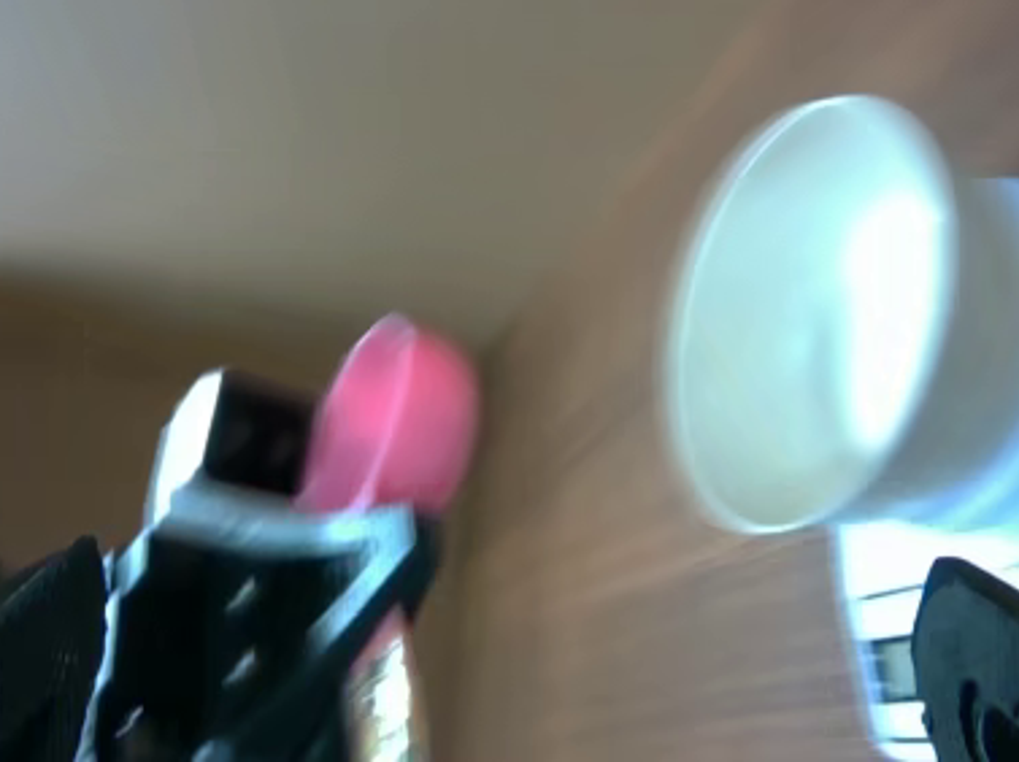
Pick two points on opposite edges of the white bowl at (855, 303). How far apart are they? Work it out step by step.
Physical size ≈ 14.5 cm
Edges: (848, 98), (848, 517)
Size in the image = 517 - 98 = 419 px
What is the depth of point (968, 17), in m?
0.419
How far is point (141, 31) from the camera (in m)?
0.702
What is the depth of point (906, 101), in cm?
44.9
